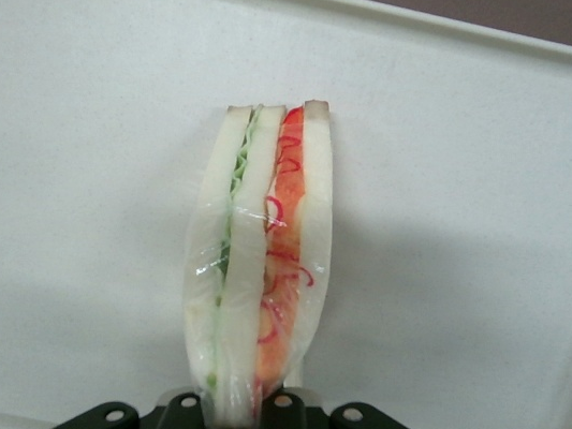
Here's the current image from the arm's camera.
The sandwich located at (261, 257) closer than pixel (57, 52)? True or false?
true

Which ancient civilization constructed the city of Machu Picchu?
The Inca civilization

What's the length of the vector from pixel (169, 397) to the sandwich located at (261, 257)? Round it. Spell it out.
five centimetres

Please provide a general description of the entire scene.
A sandwich in clear plastic wrapping stands out against a plain, pale surface with a raised rim visible at the upper right. Its white bread encloses green and orange-red fillings. Black gripper parts with round holes appear along the bottom edge of the photo.

From where the camera sits, does the tray located at (62, 188) lie nearer than pixel (169, 397)? True or false?
false

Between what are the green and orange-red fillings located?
Between slices of white bread

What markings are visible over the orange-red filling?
Thin, curly red lines are visible over the orange-red filling.

